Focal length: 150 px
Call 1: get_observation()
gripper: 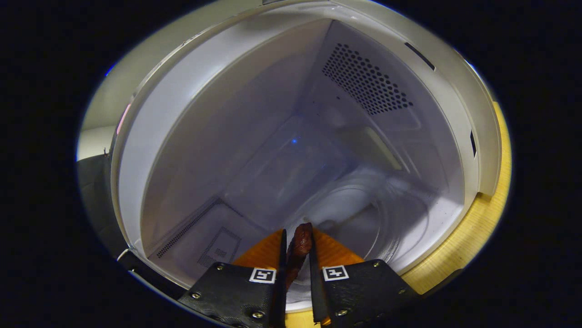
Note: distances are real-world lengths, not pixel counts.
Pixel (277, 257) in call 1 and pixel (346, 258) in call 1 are 4.8 cm apart.
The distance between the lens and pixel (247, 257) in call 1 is 8.5 cm.
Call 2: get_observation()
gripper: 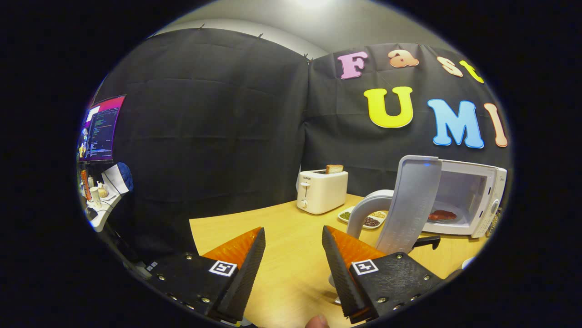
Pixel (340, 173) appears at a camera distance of 56.3 cm.
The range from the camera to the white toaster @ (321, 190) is 50.6 cm.
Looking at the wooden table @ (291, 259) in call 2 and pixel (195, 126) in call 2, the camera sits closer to the wooden table @ (291, 259) in call 2.
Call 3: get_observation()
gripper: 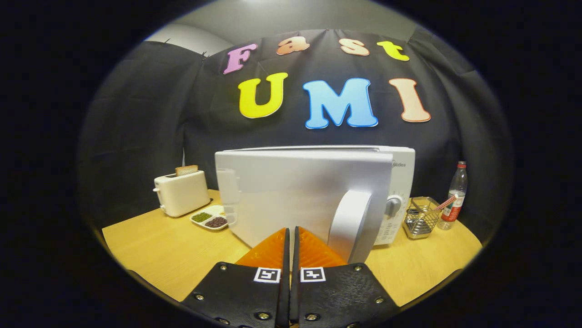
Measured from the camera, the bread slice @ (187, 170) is 45.9 cm away.
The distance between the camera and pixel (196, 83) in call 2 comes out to 53.9 cm.
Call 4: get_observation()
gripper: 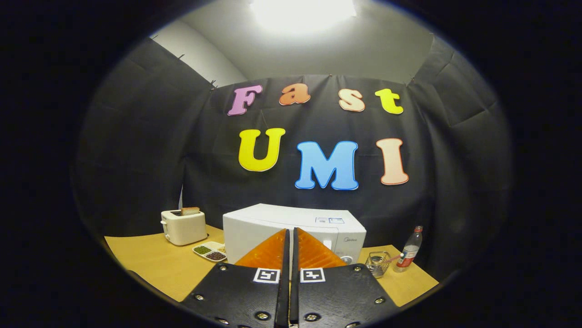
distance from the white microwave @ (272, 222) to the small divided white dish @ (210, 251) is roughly 37.7 cm
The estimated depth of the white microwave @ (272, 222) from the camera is 36.5 cm.
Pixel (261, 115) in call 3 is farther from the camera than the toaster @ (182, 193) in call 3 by 31.5 cm.
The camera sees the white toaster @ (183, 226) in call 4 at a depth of 44.7 cm.
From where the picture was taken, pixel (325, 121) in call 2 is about 98.0 cm away.
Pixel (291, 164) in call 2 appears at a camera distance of 102.5 cm.
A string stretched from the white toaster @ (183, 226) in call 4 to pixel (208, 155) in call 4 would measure 62.9 cm.
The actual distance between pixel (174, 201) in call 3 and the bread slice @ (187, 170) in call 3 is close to 14.6 cm.
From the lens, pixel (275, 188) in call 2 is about 96.7 cm away.
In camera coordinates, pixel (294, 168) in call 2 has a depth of 104.4 cm.
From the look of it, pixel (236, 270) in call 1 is 6.1 cm from the camera.
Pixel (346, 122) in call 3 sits 63.1 cm from the camera.
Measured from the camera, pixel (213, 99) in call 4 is 104.8 cm away.
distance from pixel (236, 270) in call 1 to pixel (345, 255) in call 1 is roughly 7.2 cm
